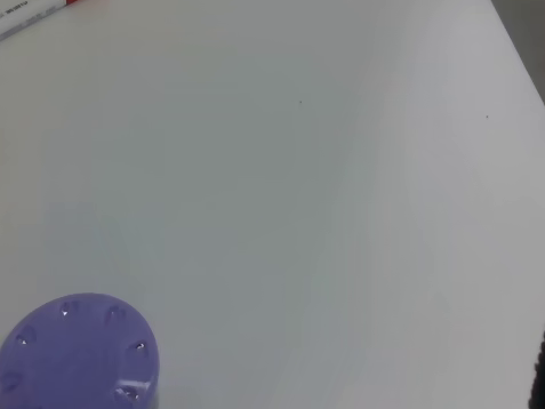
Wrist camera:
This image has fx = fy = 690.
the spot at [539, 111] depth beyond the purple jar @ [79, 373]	173 mm.
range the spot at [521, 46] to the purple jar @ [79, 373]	804 mm.
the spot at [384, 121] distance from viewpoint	482 mm.
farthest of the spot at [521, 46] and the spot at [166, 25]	The spot at [521, 46].
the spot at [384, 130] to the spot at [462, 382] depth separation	100 mm.
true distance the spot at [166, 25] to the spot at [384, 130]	192 mm.
